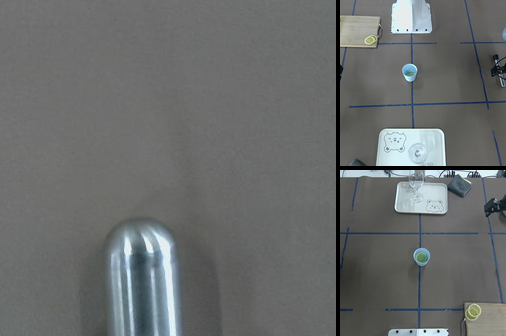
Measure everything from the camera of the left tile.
Find the depth of the spot at [316, 63]. Answer: 15.3 cm.
How far is the metal rod at [141, 310] from me, looking through this camera? Answer: 14.1 cm.
Is the spot at [186, 333] less than 20 cm out from the lens? Answer: Yes.
the spot at [150, 57] further than 11 cm from cam Answer: Yes.
What's the camera depth reading for the spot at [151, 122]? Answer: 15.1 cm.
How far is the spot at [151, 122] away from the metal rod at [141, 310]? Answer: 6.2 cm.
Estimate depth: the spot at [163, 93]. Answer: 15.1 cm.
